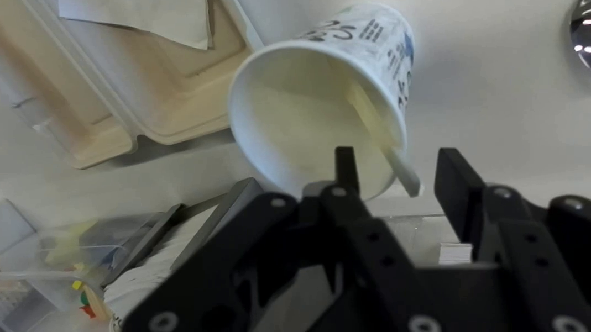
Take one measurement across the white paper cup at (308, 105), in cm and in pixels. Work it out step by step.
Real size: about 8.6 cm
Endpoints: (229, 109), (407, 100)
Apparent size = sqrt((407 - 229)^2 + (109 - 100)^2) = 178 px
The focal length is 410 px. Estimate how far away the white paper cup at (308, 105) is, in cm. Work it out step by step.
Distance = focal length * real size / apparent size = 410 * 8.6 / 178 = 19.8 cm
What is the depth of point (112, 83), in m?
0.331
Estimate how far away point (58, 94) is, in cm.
42.0
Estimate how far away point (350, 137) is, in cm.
22.4
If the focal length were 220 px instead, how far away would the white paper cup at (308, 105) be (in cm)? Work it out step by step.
Distance = focal length * real size / apparent size = 220 * 8.6 / 178 = 10.6 cm
